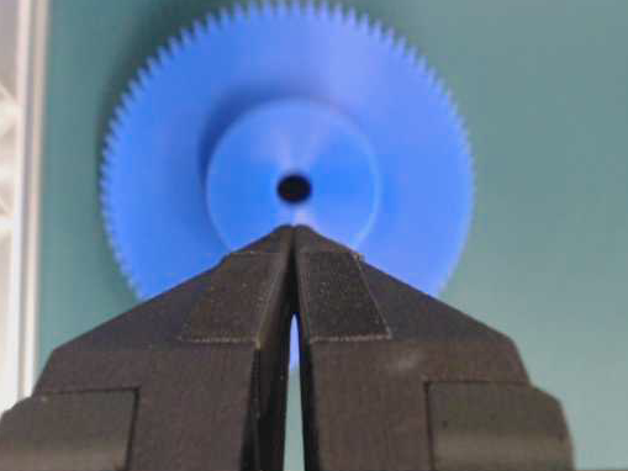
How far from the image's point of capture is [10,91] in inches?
9.34

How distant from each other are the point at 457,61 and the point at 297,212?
80mm

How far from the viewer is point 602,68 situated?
27.6 centimetres

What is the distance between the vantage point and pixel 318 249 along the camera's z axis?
14.1 cm

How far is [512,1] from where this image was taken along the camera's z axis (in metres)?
0.272

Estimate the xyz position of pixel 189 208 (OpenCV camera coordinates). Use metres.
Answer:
(-0.040, -0.009, 0.253)

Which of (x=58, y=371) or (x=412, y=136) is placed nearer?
(x=58, y=371)

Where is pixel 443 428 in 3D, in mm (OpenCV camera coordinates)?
(14, 21, 88)

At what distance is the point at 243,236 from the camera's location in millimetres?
247

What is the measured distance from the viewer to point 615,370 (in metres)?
0.286

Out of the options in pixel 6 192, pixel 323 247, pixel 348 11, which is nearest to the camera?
pixel 323 247

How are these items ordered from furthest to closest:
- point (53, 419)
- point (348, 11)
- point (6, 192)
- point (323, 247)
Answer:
point (348, 11), point (6, 192), point (323, 247), point (53, 419)

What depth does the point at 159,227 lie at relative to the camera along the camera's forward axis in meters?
0.253

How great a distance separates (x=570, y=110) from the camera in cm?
27.6

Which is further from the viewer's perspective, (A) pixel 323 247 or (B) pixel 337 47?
(B) pixel 337 47

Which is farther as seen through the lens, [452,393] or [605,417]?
[605,417]

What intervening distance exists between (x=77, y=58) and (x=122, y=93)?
19 millimetres

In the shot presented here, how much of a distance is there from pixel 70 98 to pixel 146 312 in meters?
0.170

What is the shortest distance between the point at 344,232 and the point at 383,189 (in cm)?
2.0

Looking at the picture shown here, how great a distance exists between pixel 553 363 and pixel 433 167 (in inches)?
3.38

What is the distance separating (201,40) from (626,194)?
15.9 centimetres

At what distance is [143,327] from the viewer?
10.3cm

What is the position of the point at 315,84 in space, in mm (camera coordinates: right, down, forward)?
(0, -49, 254)
